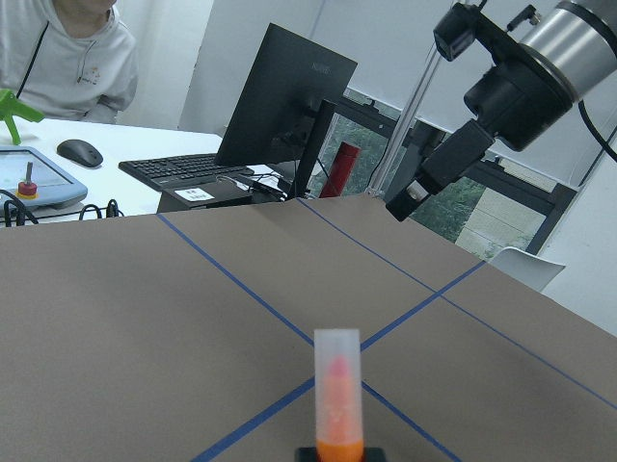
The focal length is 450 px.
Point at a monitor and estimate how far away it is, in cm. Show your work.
Position in the image: (296, 82)
Edge pixels: (263, 164), (313, 43)
Span in the image = sqrt((313 - 263)**2 + (164 - 43)**2) = 131 px
Real span ~ 31.1 cm
Depth = focal length * real span / span in the image = 450 * 31.1 / 131 = 106.8 cm
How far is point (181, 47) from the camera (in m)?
2.246
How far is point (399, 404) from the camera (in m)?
0.553
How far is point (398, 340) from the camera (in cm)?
68.8
